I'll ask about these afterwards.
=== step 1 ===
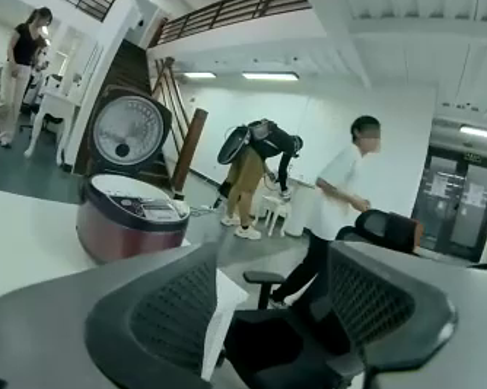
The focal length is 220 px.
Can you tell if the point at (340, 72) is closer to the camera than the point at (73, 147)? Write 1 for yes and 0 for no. 0
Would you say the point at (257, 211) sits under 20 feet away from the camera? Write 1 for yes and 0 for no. 1
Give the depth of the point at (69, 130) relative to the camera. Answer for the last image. About 7 feet.
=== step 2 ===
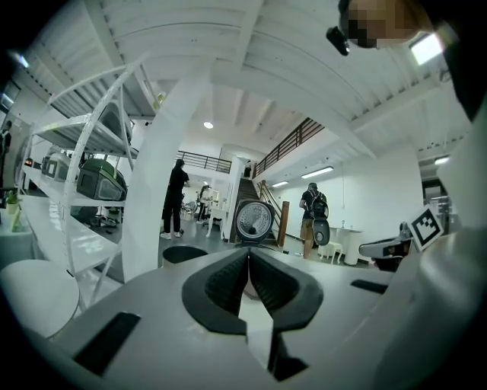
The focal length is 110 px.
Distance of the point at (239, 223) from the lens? About 2 feet.
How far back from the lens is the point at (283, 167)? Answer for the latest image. About 12 feet.
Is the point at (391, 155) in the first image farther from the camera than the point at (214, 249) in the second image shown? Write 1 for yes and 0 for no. 1
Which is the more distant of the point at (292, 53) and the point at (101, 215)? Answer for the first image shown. The point at (292, 53).
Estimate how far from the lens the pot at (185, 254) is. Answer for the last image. About 2 feet.
